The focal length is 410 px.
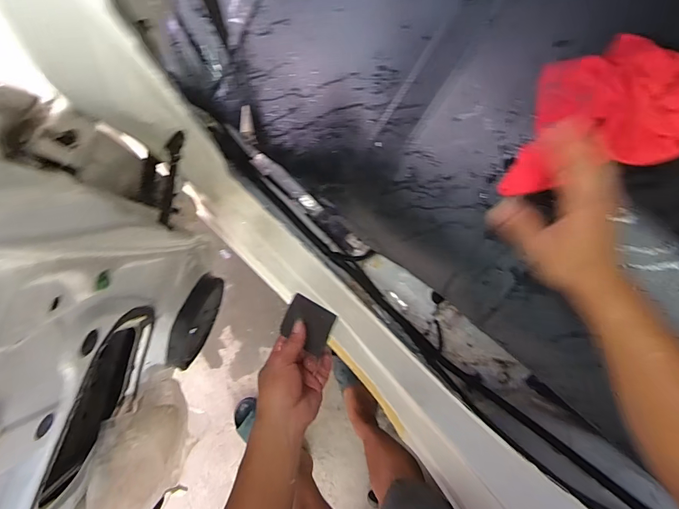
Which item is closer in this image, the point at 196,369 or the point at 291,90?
the point at 291,90

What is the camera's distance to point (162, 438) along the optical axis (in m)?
0.584

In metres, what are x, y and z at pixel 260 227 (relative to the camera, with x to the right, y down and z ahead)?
(-0.168, -0.056, 0.843)

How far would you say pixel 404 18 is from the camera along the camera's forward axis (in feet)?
2.065

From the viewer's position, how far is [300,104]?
0.723 m

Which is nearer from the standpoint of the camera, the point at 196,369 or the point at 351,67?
the point at 351,67

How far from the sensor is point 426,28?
0.610 meters

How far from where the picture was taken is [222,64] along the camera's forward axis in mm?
769

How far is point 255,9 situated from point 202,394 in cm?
99.5

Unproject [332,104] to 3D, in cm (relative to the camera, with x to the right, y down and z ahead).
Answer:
(-1.5, -25.5, 69.6)

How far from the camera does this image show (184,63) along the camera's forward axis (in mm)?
769

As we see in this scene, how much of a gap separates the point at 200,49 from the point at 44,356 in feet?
2.192

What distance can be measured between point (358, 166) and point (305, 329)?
29.9 cm

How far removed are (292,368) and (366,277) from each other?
431mm

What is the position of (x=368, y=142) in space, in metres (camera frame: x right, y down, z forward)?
(0.043, -0.178, 0.657)

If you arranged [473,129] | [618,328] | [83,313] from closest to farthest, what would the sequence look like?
1. [83,313]
2. [618,328]
3. [473,129]

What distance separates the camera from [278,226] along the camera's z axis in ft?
2.715

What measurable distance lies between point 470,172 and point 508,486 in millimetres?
464

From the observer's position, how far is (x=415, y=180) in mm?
601

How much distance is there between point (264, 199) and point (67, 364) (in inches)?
21.63

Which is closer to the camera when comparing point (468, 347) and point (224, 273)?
point (468, 347)

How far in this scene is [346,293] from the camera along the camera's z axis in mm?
846

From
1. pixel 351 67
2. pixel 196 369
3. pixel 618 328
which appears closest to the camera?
pixel 618 328
